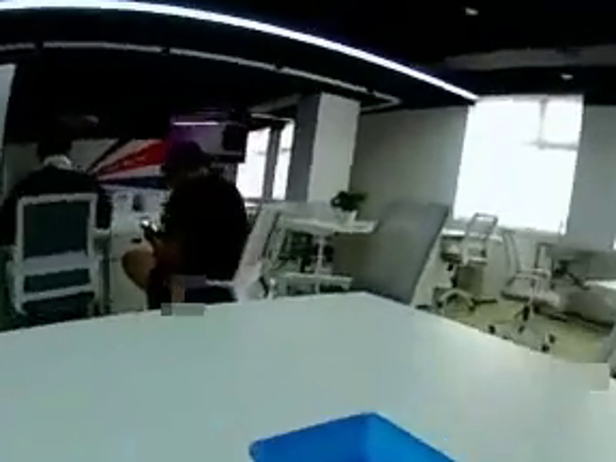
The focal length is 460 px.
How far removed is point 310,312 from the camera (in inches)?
35.74

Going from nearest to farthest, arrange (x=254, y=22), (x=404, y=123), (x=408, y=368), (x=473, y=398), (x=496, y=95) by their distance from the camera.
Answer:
(x=473, y=398) < (x=408, y=368) < (x=254, y=22) < (x=496, y=95) < (x=404, y=123)

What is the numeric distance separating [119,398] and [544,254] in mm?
4540

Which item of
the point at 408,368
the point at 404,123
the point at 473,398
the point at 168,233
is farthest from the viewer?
the point at 404,123

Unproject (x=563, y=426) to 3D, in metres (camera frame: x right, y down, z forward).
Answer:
(0.294, 0.223, 0.430)

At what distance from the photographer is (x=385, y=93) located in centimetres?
555.1

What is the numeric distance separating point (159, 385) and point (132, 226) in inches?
80.63

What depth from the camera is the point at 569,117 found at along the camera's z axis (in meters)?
4.22

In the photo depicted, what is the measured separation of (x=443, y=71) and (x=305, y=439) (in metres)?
5.06

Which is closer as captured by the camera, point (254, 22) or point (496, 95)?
point (254, 22)

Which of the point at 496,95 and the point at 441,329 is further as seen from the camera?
the point at 496,95

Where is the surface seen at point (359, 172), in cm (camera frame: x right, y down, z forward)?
(68.1, -80.5, 627.0)

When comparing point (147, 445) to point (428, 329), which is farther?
point (428, 329)

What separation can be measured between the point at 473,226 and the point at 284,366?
4.13 meters

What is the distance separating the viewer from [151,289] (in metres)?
2.04

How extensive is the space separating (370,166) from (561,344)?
362.0 cm

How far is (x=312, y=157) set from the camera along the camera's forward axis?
564.0 centimetres

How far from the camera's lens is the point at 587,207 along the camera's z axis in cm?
402.4

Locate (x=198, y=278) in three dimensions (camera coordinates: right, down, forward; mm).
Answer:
(-497, 188, 2006)

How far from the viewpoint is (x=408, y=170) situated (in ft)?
18.45

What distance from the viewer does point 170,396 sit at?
49.7 centimetres

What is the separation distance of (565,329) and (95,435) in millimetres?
4231

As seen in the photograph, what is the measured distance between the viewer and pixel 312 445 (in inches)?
13.00
